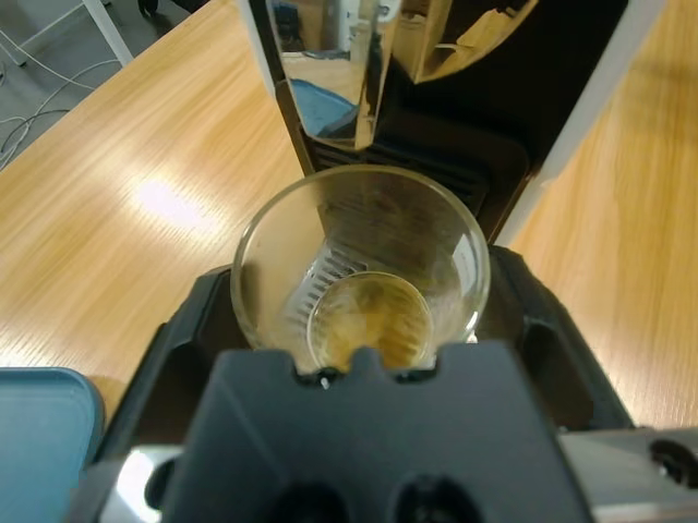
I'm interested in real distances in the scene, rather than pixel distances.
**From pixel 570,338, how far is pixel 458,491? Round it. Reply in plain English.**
Measured in 3D, the distance from pixel 570,338 to pixel 458,491 is 5 cm.

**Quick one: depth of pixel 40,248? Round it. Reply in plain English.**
The estimated depth of pixel 40,248 from the camera is 24 cm.

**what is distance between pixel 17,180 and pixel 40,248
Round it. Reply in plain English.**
The distance separating pixel 17,180 and pixel 40,248 is roughly 9 cm.

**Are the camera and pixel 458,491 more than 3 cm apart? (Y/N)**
Y

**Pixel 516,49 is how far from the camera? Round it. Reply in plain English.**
Along the camera's viewing axis, pixel 516,49 is 7 cm out.

